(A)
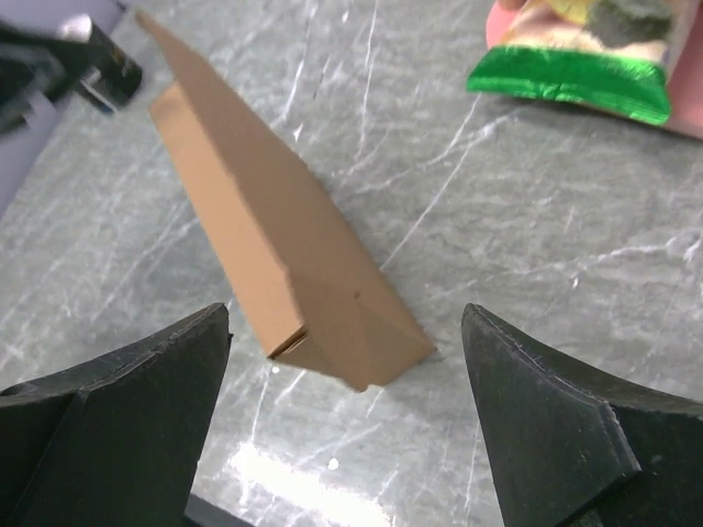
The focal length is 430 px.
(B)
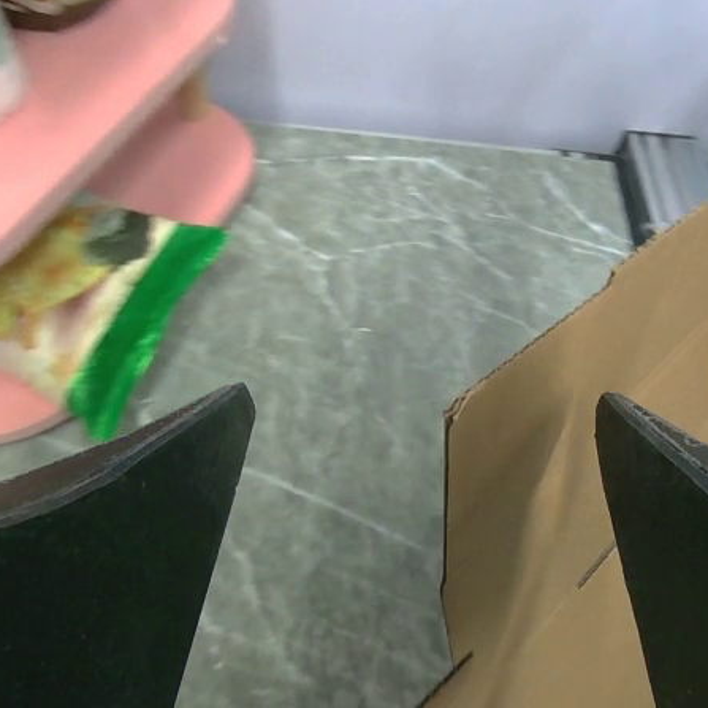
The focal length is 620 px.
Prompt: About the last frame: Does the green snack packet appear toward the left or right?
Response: left

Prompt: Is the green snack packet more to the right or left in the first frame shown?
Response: right

